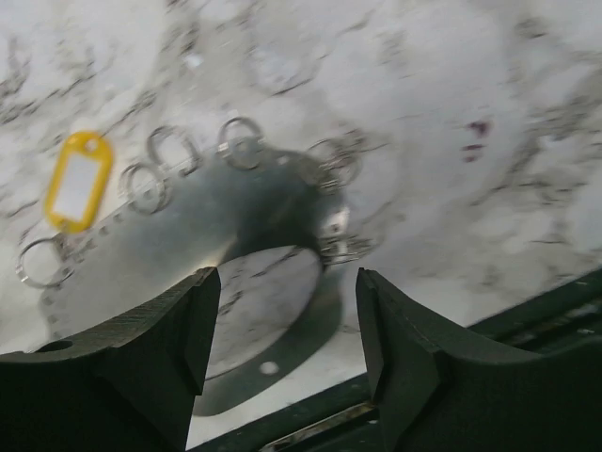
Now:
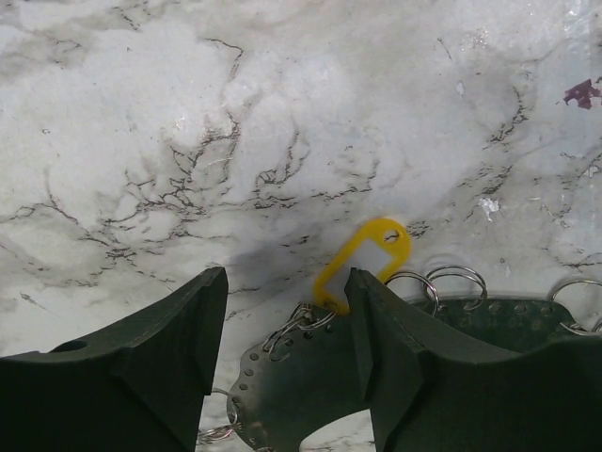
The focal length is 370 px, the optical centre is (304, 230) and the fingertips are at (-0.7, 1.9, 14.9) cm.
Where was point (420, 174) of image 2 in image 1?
[128, 49]
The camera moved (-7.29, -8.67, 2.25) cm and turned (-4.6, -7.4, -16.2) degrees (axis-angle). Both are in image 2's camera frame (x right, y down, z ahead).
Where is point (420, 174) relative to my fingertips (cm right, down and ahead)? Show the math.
Match in image 1: (128, 49)
Lens distortion: small
Corrected for the turn = (128, 49) rotated by (4.6, 7.4, 16.2) degrees = (237, -17)
Disparity in y = -17 − 174 = -191 px
Pixels from centre = -17 − 230 = -247 px
Depth = (focal length × move down − pixels from centre × move ahead) ÷ disparity = (370 × (-8.67) − (-247) × 2.25) ÷ (-191) = (-3207.9 − (-555.75)) ÷ (-191) = -2652.15 ÷ (-191) = 13.9 cm
Right of the camera = (x − centre x) × depth ÷ focal length = (420 − 304) × 13.9 ÷ 370 = 4.4 cm
Down from the camera = (y − centre y) × depth ÷ focal length = (174 − 230) × 13.9 ÷ 370 = -2.1 cm
Offset = (right, down, depth) − fingertips = (4.4, -2.1, 13.9) − (-0.7, 1.9, 14.9) = (5.1, -4.0, -1.0) cm
Between the fingers? no
